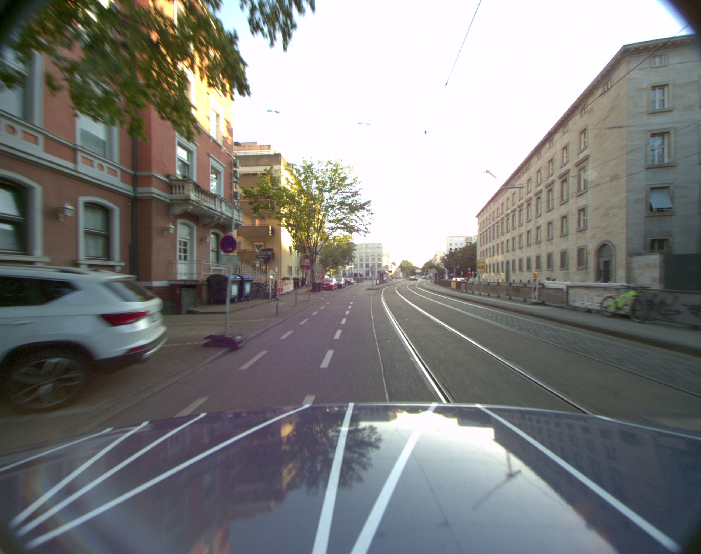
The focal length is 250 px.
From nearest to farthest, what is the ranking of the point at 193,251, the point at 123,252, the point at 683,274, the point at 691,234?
1. the point at 123,252
2. the point at 193,251
3. the point at 683,274
4. the point at 691,234

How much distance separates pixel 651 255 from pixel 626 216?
391 centimetres

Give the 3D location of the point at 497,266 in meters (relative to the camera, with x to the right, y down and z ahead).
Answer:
(33.36, -2.99, 56.46)

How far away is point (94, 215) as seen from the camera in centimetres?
915

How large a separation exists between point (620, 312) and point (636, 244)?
67.0 feet

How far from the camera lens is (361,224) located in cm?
2803

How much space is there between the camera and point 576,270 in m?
27.2

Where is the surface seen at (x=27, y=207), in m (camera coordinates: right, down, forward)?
(-9.27, -2.06, 7.05)

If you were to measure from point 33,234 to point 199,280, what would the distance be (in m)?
6.35

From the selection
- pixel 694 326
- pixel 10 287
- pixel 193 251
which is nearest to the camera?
pixel 10 287

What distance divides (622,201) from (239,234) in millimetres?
35932

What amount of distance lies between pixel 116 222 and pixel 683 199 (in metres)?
37.1

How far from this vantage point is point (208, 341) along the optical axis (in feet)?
20.4

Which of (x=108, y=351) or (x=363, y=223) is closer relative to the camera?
(x=108, y=351)

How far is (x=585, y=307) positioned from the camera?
9.26 meters

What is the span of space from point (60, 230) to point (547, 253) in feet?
146

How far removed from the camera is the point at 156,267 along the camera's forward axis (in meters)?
10.5

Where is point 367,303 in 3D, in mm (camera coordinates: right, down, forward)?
(961, 1428, 14871)

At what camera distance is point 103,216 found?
9254mm

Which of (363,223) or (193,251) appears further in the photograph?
(363,223)

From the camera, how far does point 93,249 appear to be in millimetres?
9070

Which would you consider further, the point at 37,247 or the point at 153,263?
the point at 153,263

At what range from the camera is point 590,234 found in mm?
24895
